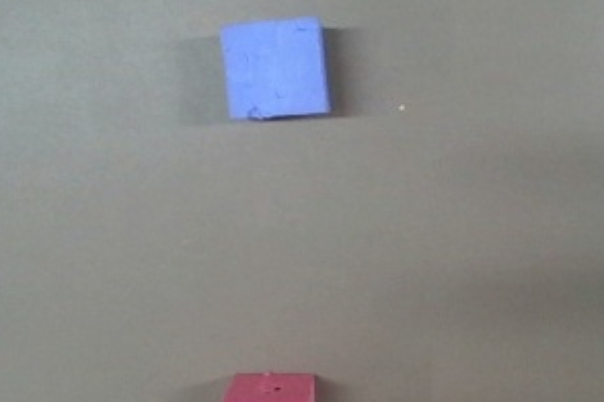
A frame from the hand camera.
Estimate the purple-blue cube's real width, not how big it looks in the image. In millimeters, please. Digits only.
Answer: 61
